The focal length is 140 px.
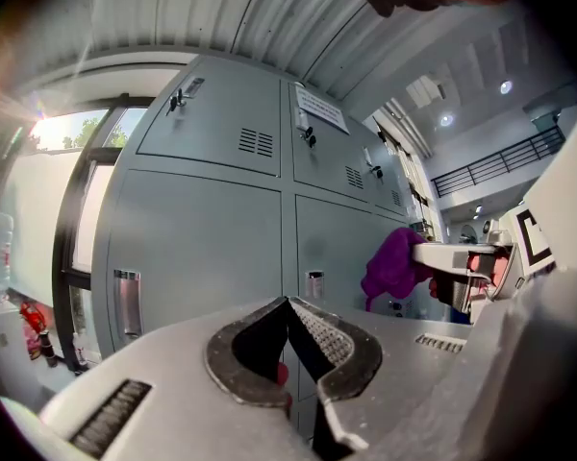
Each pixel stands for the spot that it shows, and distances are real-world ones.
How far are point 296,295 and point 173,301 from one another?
18.5 cm

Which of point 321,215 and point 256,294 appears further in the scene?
point 321,215

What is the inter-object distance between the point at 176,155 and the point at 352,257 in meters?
0.397

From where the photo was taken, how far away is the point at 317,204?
296mm

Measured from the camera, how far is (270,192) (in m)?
0.249

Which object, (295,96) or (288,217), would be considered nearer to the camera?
(288,217)

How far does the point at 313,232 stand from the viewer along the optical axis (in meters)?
0.274

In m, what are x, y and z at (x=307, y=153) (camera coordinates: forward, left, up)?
(0.316, -0.045, 0.183)

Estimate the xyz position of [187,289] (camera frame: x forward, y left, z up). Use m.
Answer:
(0.161, 0.134, -0.080)

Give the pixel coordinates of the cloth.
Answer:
[393, 265]

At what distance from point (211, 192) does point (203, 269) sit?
114 millimetres

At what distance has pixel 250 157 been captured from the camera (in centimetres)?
24.4

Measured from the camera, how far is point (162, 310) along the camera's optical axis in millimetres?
139

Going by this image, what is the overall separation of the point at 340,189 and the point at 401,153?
5.622 metres

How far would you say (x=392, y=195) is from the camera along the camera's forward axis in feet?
1.669

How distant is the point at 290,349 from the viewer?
0.684ft

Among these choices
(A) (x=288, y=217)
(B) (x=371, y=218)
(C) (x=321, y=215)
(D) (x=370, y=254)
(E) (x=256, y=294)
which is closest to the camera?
(E) (x=256, y=294)

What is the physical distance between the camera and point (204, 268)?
17.8cm
